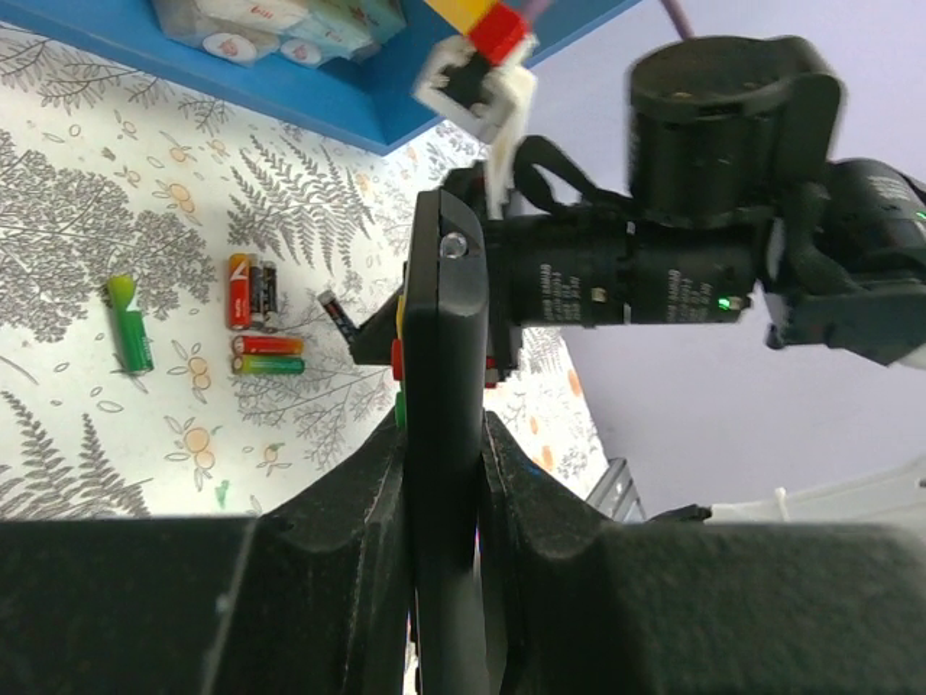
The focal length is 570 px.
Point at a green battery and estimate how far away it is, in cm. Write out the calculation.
Pixel: (123, 290)
Opposite edges: (119, 275), (140, 373)
Apparent size = sqrt((140 - 119)^2 + (373 - 275)^2) = 100 px
Real size: about 4.4 cm
Distance from the camera = focal length * real size / apparent size = 570 * 4.4 / 100 = 25.1 cm
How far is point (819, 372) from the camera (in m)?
0.69
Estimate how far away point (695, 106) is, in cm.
19.1
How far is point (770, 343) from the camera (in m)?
0.26
